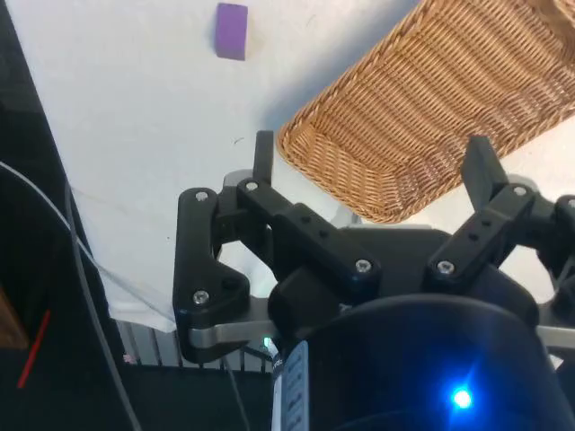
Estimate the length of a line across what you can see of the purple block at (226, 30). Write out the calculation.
Physical span ≈ 3.0 cm
Edge pixels: (215, 30), (246, 32)
Span in the image = √((246 − 215)² + (32 − 30)²) = 31 px
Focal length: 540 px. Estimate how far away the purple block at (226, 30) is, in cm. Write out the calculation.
Depth = focal length × physical span / span in the image = 540 × 3.0 / 31 = 52.3 cm
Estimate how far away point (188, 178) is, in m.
0.705
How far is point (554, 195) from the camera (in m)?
0.696
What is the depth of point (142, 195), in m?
0.730
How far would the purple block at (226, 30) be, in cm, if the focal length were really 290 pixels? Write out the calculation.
Depth = focal length × physical span / span in the image = 290 × 3.0 / 31 = 28.1 cm
